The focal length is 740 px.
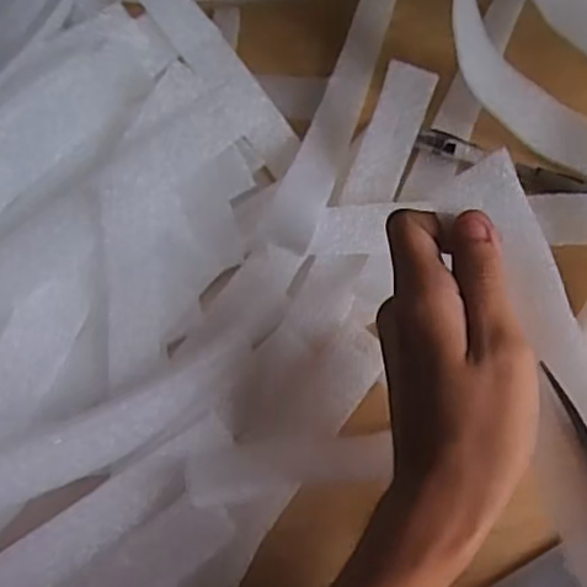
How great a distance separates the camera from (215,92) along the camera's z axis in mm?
354

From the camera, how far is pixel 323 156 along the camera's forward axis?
0.407 metres

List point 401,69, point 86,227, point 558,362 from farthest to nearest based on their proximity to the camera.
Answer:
point 401,69
point 86,227
point 558,362

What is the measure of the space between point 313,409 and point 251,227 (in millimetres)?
103

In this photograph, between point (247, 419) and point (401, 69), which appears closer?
point (247, 419)

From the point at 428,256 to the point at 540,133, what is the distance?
0.177 m

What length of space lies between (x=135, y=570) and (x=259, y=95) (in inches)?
9.92

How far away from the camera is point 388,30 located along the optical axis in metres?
0.465

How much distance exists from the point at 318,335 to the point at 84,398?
0.114m

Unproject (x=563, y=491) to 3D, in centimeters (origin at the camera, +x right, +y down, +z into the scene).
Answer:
(10.3, 7.6, 27.8)

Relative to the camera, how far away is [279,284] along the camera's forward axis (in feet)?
1.245

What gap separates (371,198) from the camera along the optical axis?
1.285 ft

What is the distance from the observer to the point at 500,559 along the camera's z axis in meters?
0.327

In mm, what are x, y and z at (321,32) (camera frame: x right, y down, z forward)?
(18, -166, 471)

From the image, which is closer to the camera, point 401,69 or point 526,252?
point 526,252

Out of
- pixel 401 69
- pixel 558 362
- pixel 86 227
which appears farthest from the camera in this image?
pixel 401 69

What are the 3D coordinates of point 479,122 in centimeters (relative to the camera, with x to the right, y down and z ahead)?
(11.0, -10.1, 43.0)

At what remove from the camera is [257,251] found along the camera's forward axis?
38.4cm

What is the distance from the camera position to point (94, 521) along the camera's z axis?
1.085 ft

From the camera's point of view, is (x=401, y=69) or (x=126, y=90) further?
(x=401, y=69)

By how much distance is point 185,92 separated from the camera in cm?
35.3

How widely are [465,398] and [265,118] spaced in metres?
0.219
